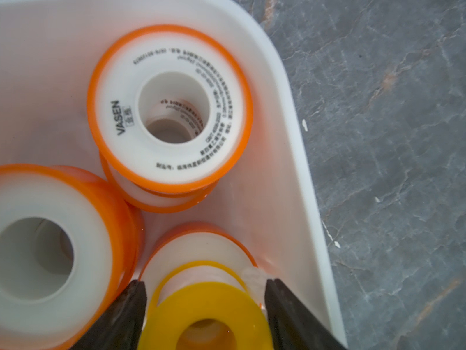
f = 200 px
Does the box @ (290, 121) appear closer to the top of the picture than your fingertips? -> yes
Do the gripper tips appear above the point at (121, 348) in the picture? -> yes
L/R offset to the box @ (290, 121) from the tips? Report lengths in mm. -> right by 34 millimeters
